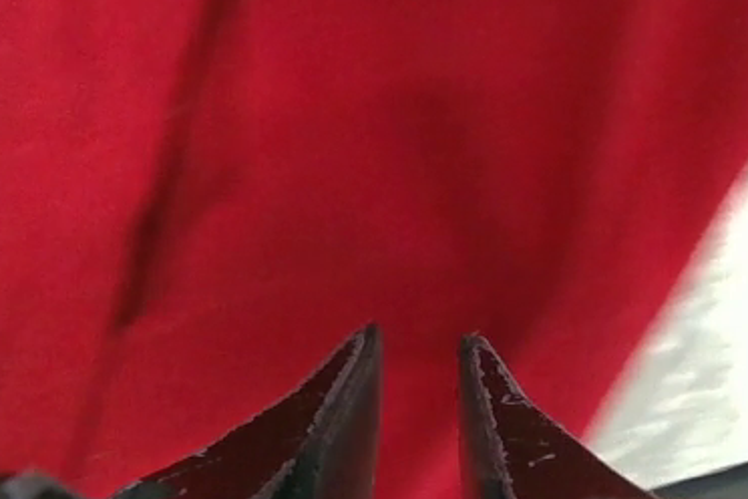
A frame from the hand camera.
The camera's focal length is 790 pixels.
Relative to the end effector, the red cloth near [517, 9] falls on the right.
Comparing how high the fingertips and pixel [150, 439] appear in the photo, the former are higher.
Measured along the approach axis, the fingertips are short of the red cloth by 1.9 inches.
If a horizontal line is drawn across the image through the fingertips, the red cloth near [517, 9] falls above it.
